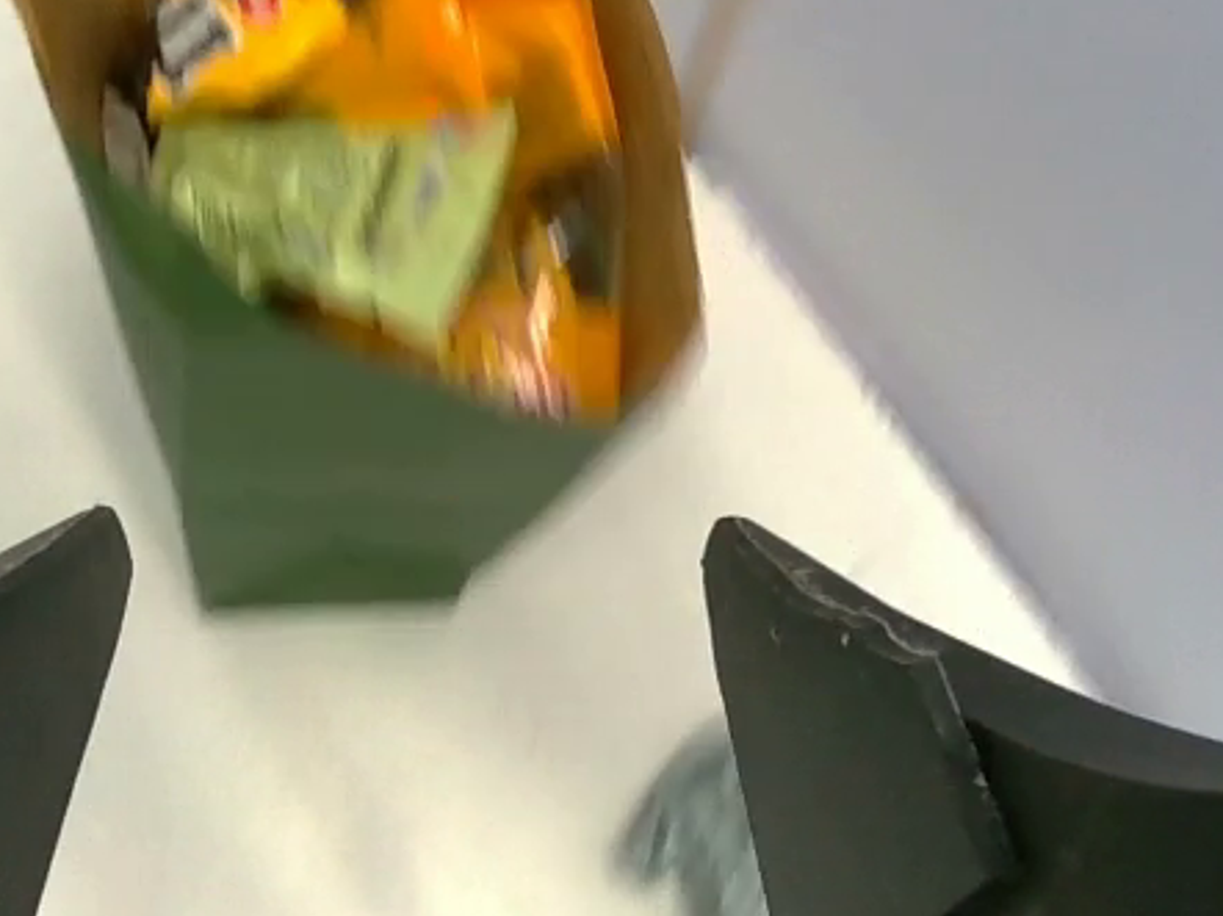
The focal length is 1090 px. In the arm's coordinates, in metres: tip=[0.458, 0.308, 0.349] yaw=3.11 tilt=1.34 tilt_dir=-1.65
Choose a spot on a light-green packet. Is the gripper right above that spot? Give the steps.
Light-green packet: pixel (363, 220)
Where the gripper would land: (310, 802)
Offset right in the image ≈ -0.004 m
Offset up in the image ≈ 0.121 m
Image right, in the arm's axes = (cos(yaw), sin(yaw)) = (cos(3.11), sin(3.11)) = (-1.000, 0.032)
Image up, in the arm's axes = (-sin(yaw), cos(yaw)) = (-0.032, -1.000)
Move = offset right × image right + offset up × image up = -0.004 × (-1.000, 0.032) + 0.121 × (-0.032, -1.000) = (0.000, -0.121) m
Target = tip + move = (0.458, 0.308) + (0.000, -0.121) = (0.458, 0.187) m
Length of the move = √(0.000² + (-0.121)²) = 0.121 m
Lined up (within 0.02 m)? 0.121 ≥ 0.02, so no
